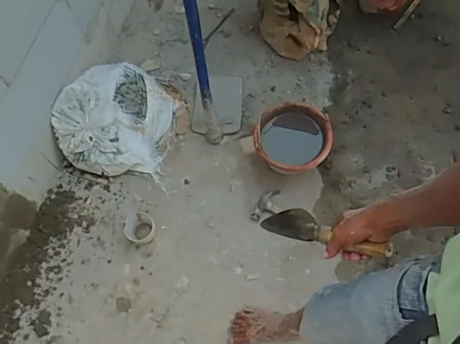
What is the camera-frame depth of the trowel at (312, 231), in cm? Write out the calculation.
Opposite edges: (263, 219), (393, 251)
Real span across the line of sight ≈ 25.1 cm
Apparent span = sqrt((393 - 263)^2 + (251 - 219)^2) = 134 px
Focal length ≈ 400 px
Distance = focal length * real span / apparent span = 400 * 25.1 / 134 = 74.9 cm
